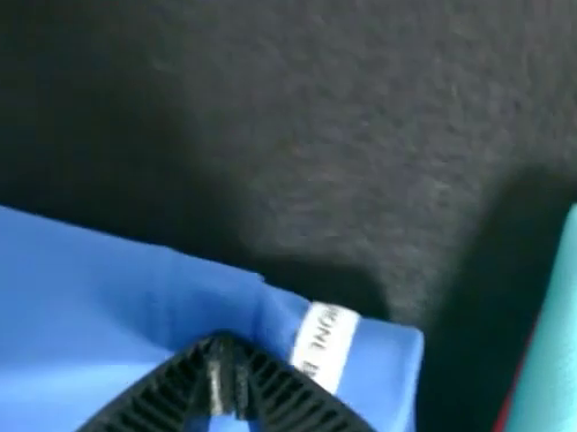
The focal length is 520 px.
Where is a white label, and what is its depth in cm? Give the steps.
Pixel: (321, 343)
Edges: (295, 337), (347, 353)
Size in the image = sqrt((347 - 295)^2 + (353 - 337)^2) = 54 px
True size: about 1.3 cm
Depth = focal length * true size / size in the image = 520 * 1.3 / 54 = 12.5 cm
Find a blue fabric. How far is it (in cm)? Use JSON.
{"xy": [39, 331], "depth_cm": 12.9}
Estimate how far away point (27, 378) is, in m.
0.130
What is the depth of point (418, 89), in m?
0.135
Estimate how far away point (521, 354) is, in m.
0.142
